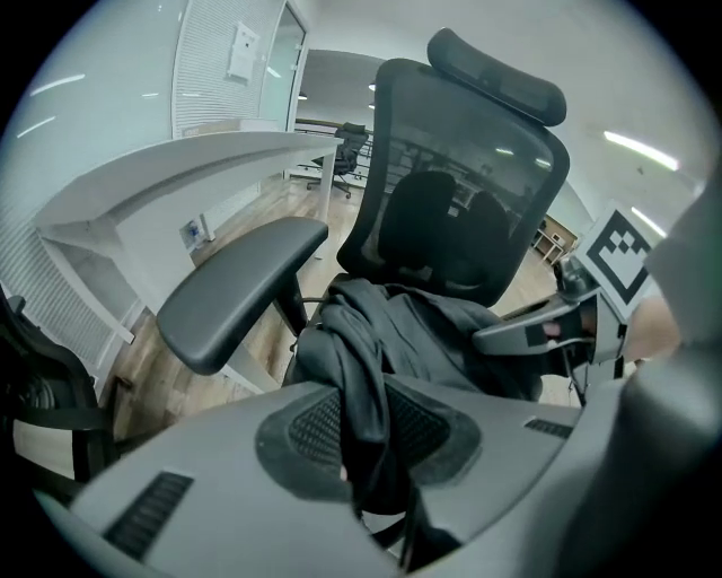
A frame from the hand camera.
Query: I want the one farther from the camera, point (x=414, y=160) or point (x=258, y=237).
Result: Point (x=414, y=160)
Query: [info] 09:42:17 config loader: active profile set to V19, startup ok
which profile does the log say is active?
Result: V19
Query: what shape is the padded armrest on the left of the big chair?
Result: a long rounded oblong
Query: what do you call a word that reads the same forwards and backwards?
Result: it's called a palindrome.
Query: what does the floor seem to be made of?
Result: it looks like wood or wood-effect planks.
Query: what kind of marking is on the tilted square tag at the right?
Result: it has a blocky black and white pattern, like a printed marker code.
